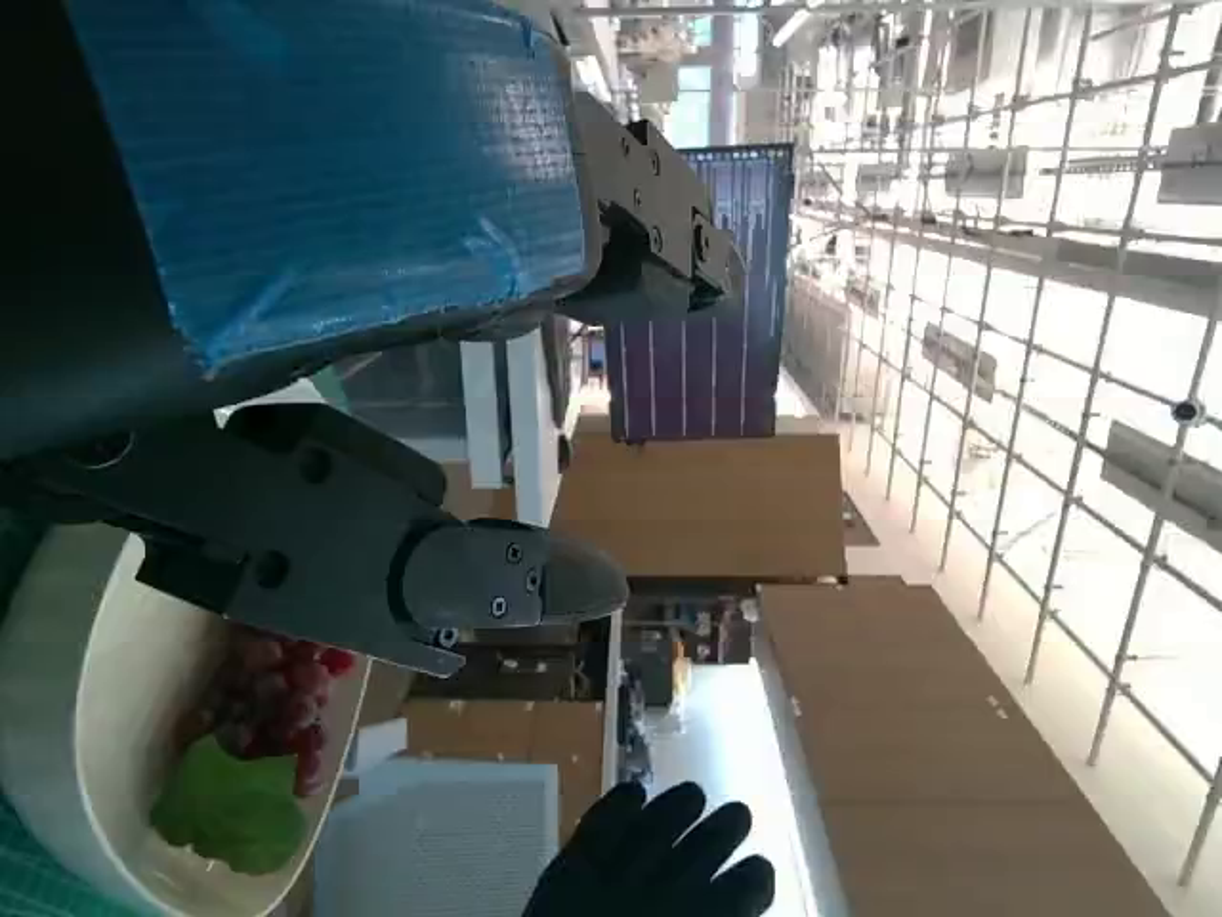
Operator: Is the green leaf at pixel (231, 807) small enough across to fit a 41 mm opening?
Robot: no
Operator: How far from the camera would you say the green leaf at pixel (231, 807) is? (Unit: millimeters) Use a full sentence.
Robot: The camera sees the green leaf at pixel (231, 807) at a depth of 353 mm.
